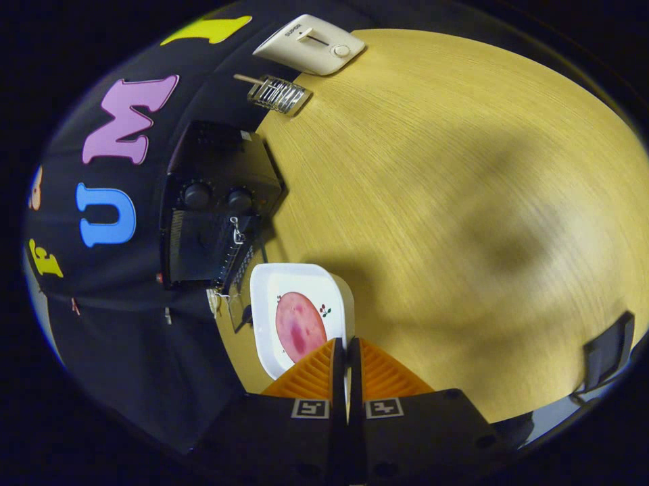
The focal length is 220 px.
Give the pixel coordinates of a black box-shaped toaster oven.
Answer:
(215,202)

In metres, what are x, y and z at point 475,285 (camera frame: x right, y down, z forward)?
(0.118, 0.039, 0.139)

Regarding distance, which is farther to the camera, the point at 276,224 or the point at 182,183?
the point at 276,224

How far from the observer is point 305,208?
29.4cm

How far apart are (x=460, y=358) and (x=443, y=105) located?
28.0 centimetres

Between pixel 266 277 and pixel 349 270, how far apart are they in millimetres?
95

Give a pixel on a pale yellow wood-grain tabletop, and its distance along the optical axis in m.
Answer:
(452, 202), 0.153 m

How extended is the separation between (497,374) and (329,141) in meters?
0.360

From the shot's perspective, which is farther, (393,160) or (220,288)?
(220,288)

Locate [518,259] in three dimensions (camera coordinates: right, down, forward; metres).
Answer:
(0.140, 0.014, 0.111)

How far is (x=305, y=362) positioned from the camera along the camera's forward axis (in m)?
0.106

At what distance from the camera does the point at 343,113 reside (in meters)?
0.252

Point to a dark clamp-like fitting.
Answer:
[608,351]

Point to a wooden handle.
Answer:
[246, 79]

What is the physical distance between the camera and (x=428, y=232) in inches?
6.71

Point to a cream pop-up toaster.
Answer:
[310,44]

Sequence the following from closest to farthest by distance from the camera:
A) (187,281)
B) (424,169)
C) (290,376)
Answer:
(290,376)
(424,169)
(187,281)

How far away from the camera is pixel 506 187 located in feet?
0.384

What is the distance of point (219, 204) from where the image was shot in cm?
28.4

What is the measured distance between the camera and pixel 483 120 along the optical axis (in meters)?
0.123

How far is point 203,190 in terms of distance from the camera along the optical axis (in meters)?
0.247

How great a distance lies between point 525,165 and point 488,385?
0.220 metres
